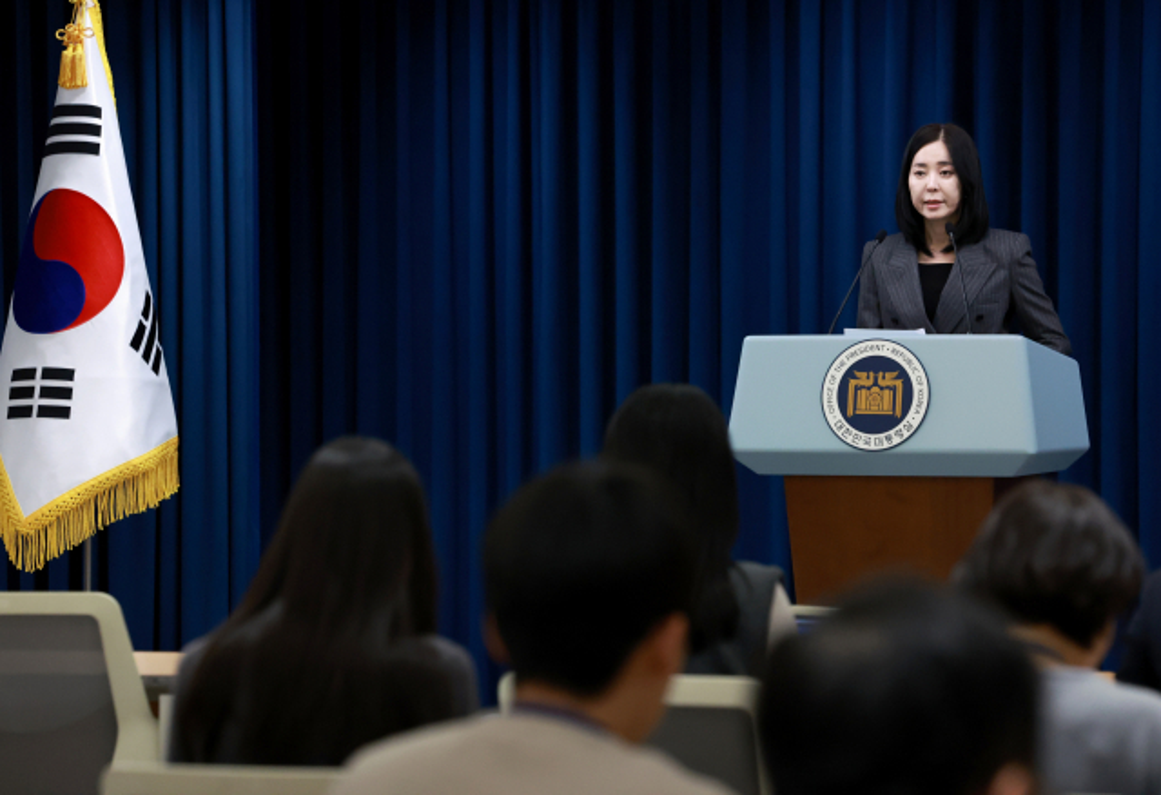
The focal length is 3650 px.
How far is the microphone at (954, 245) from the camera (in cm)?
773.7
